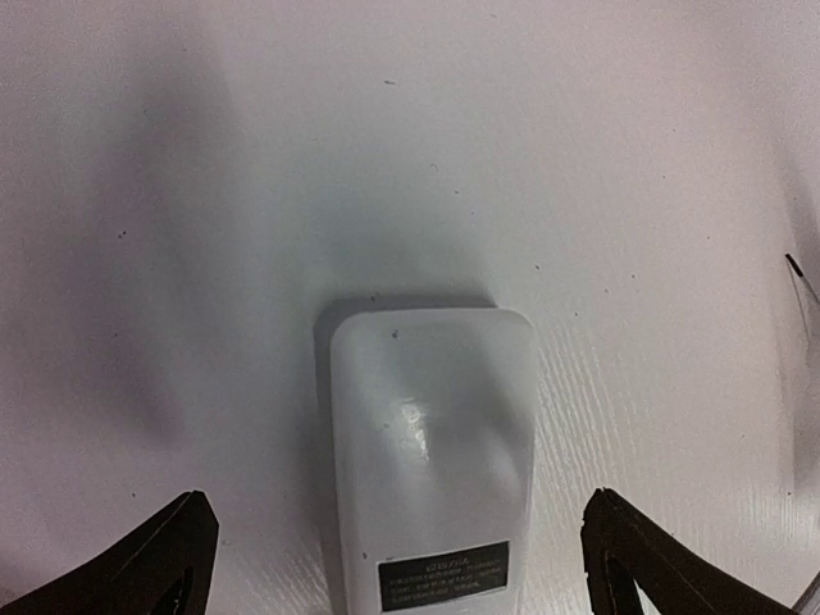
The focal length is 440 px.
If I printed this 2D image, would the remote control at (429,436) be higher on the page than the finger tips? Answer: yes
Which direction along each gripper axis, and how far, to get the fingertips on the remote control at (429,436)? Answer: 1 centimeter right, then 1 centimeter up, then 2 centimeters forward
